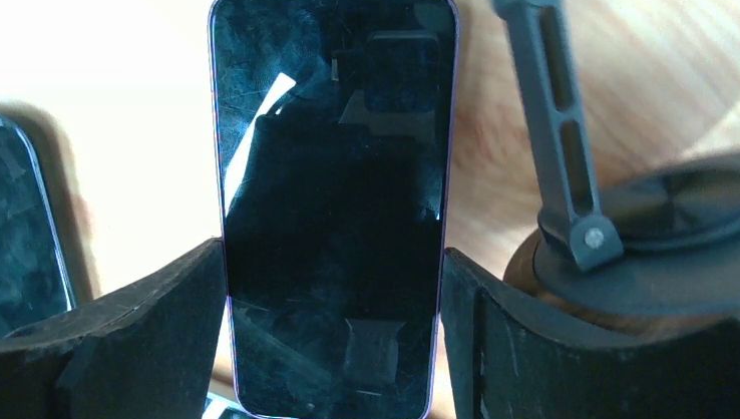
Question: Quick one: depth of the phone at (x=334, y=202)?
Answer: About 13.3 centimetres

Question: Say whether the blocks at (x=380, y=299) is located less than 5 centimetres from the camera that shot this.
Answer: Blocks not found

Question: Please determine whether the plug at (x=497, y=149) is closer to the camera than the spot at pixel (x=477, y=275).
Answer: Not found

